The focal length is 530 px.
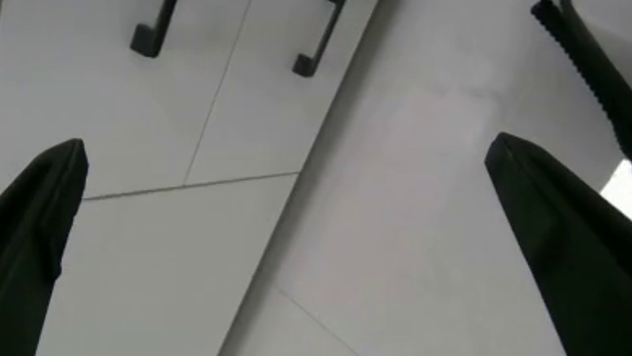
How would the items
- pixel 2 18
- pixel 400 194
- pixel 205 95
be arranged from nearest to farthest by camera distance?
pixel 2 18
pixel 205 95
pixel 400 194

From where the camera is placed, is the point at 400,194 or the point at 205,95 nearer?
the point at 205,95

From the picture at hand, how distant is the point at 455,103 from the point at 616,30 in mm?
290

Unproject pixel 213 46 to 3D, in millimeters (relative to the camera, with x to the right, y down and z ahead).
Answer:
(-86, -110, 440)

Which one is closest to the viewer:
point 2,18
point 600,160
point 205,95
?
point 2,18

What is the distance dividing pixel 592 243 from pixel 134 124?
1.233ft

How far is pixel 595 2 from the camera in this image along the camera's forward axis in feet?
1.413

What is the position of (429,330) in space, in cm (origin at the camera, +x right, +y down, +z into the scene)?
(15.5, 21.2, 75.2)

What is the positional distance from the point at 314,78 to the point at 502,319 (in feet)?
1.299

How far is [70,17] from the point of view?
1.096 ft

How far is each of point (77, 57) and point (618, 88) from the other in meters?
0.402

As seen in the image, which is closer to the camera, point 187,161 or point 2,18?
point 2,18

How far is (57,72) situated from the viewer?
34.6cm

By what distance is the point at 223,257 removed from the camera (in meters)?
0.614

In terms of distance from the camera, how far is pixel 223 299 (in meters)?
0.667

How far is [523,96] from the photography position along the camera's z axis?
0.671 meters

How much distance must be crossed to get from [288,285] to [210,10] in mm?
538

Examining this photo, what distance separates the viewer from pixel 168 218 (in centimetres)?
50.8

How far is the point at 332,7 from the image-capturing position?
1.735 feet

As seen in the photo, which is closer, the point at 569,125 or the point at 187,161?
the point at 187,161

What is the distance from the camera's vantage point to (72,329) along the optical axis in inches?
19.12

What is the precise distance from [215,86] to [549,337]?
1.677 ft

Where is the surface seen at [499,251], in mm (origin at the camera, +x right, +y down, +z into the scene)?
(228, 93, 697)
